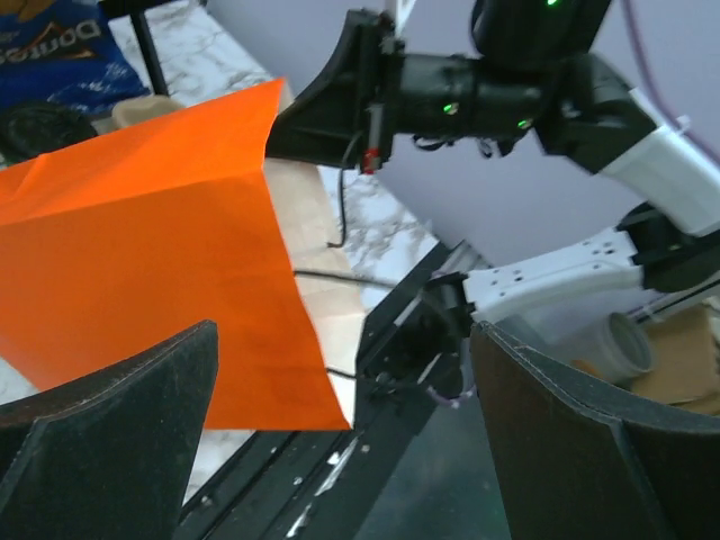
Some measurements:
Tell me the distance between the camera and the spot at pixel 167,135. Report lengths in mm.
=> 299
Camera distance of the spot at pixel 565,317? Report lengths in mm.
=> 812
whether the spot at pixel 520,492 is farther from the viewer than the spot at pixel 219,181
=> nope
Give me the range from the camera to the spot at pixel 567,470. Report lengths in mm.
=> 80
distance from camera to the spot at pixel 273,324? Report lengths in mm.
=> 285
